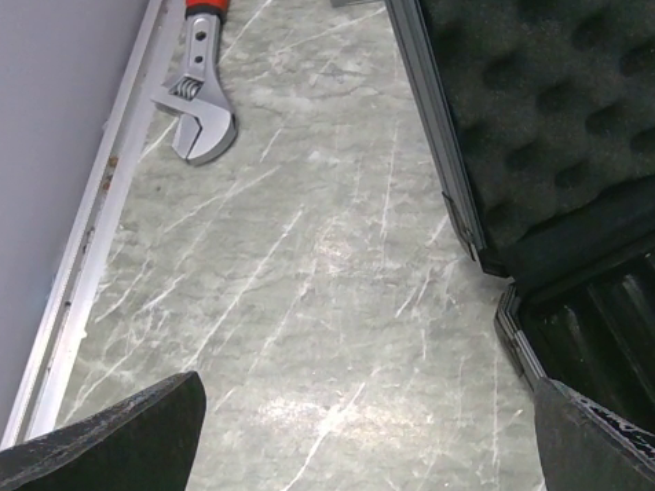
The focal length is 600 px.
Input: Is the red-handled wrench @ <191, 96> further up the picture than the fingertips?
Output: Yes.
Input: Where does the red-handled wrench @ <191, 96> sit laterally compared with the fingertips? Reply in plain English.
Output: About 14.6 centimetres left, I think.
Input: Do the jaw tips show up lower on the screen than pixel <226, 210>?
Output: Yes.
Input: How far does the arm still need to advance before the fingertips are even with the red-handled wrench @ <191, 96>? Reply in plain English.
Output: Approx. 32.8 centimetres.
